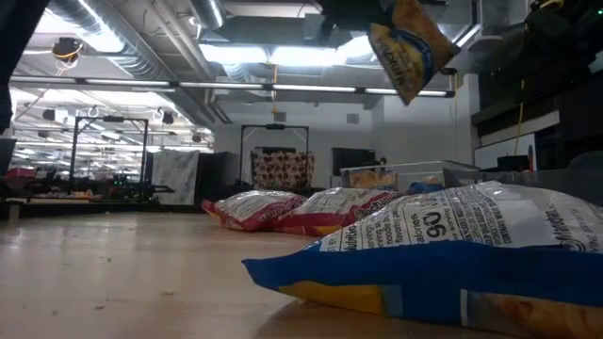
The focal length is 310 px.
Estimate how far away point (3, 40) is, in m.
0.378
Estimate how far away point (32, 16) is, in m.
0.403
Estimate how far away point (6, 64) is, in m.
0.392
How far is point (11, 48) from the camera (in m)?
0.392
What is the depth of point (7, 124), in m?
0.406
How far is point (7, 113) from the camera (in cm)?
40.2
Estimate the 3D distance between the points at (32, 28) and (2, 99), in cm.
10.3
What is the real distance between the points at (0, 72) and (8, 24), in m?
0.062
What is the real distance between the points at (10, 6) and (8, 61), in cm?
6.7
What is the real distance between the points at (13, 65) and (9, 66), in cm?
0.5
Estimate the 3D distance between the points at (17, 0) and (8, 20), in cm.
2.7
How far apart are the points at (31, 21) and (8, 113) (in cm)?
12.5
